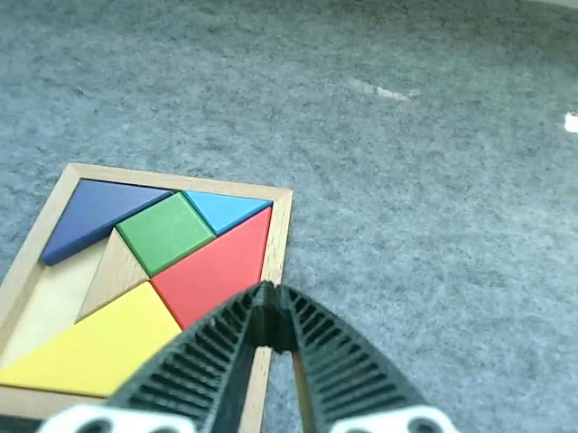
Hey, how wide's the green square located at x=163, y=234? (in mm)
I'd say 34 millimetres.
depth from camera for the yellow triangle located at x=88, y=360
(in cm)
The camera is 16.0 centimetres from the yellow triangle located at x=88, y=360.
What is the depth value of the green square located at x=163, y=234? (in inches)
7.7 inches.
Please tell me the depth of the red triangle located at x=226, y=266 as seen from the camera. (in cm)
Roughly 18.8 centimetres from the viewpoint.
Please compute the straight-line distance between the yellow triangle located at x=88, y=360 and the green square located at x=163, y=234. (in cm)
Approximately 6.2 centimetres.
